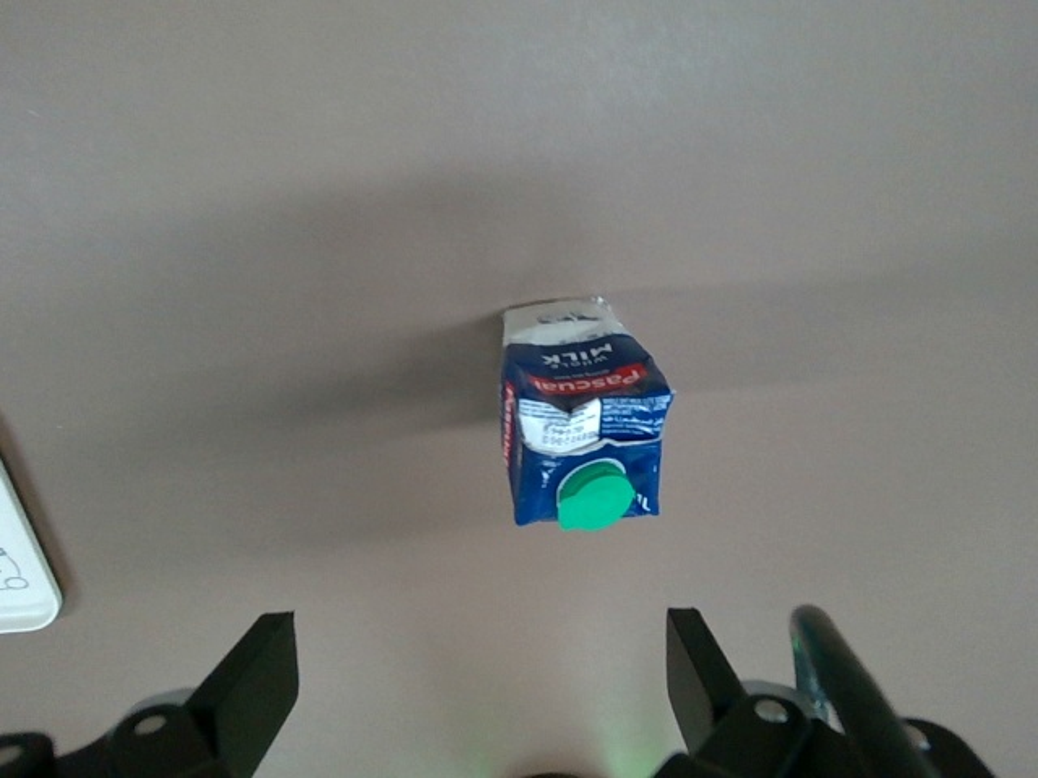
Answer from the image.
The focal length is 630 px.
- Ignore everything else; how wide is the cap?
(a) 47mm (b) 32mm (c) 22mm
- b
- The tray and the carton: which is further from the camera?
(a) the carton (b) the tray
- b
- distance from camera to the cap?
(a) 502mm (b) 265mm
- b
